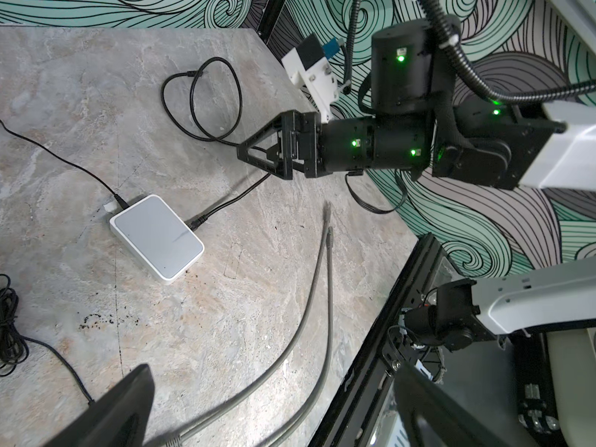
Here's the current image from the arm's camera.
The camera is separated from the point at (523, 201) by 60.6 centimetres.
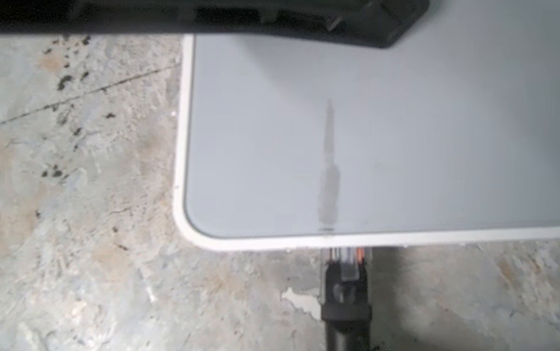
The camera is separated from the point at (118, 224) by 12.1 centimetres.
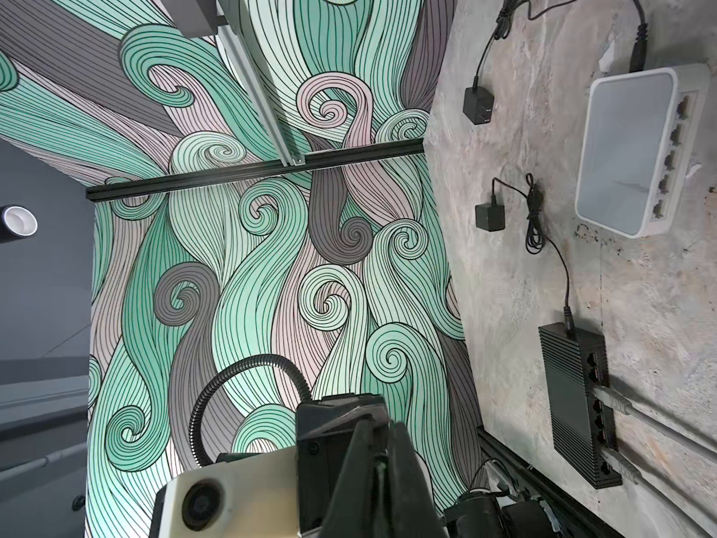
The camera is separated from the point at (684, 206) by 19.0 centimetres.
